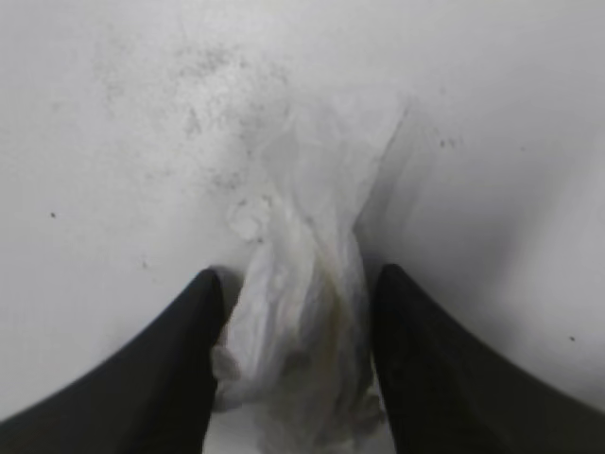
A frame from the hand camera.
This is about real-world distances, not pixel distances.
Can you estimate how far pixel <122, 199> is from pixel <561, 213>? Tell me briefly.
10.5 centimetres or so.
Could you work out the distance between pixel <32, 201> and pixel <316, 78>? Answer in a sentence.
The distance is about 7.4 centimetres.
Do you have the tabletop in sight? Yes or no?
yes
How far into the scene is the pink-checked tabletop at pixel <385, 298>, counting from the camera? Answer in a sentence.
I'd need a view that shows the pink-checked tabletop, and this one doesn't.
